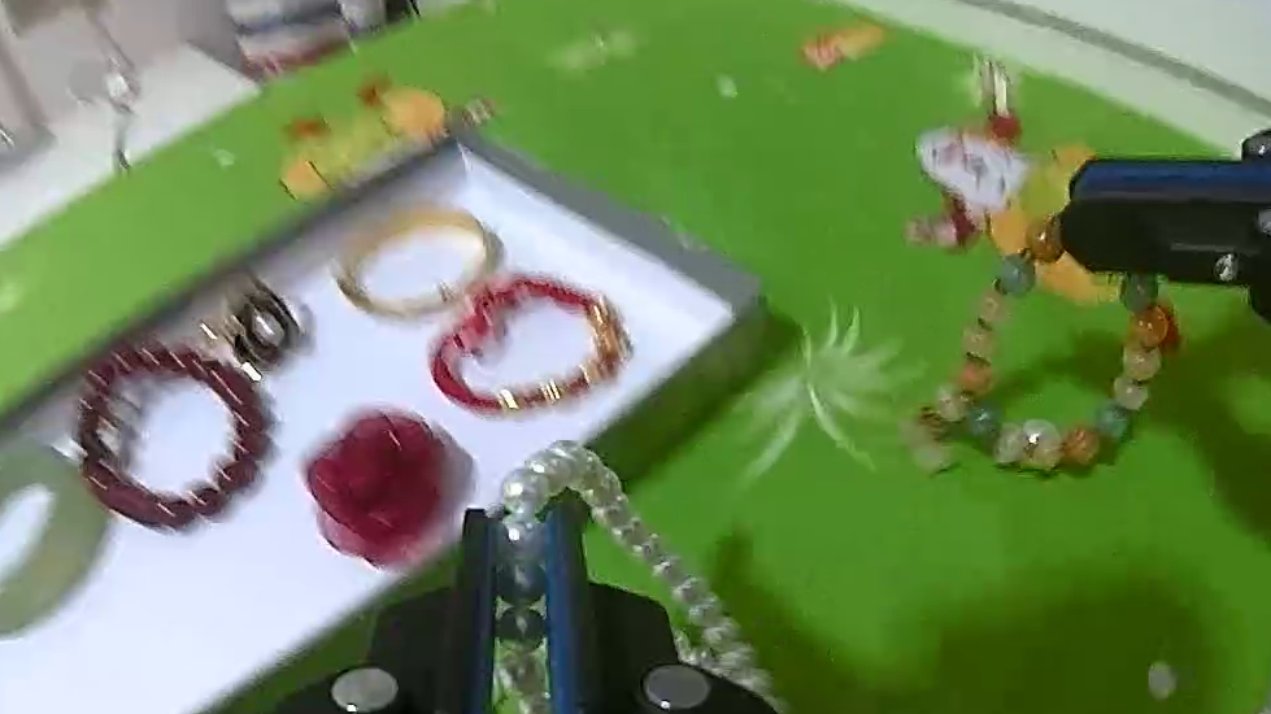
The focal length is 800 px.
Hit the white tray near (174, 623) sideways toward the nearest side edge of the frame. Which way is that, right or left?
left
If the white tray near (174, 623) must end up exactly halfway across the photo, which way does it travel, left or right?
right
